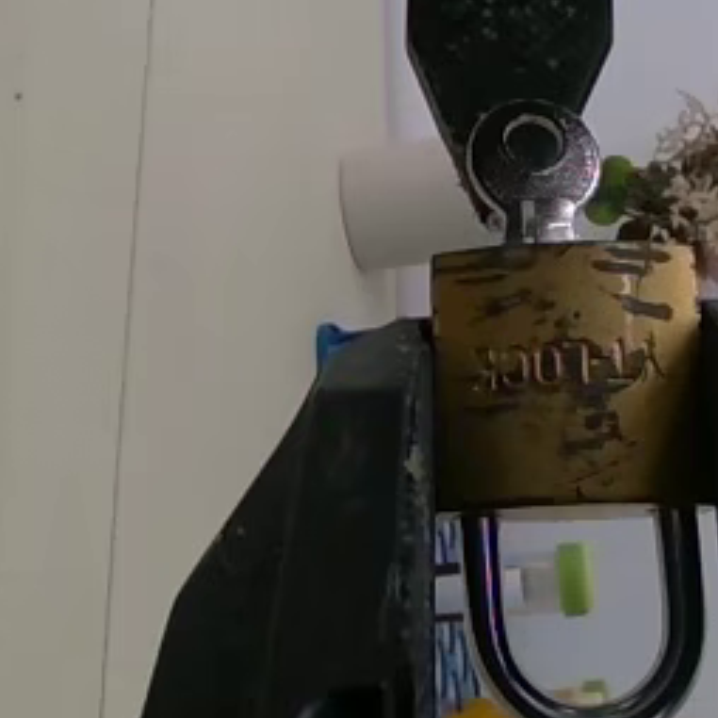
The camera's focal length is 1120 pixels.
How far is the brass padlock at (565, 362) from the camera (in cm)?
9.4
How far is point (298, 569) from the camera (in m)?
0.068
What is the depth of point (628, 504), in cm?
9.2
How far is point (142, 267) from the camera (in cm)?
35.7
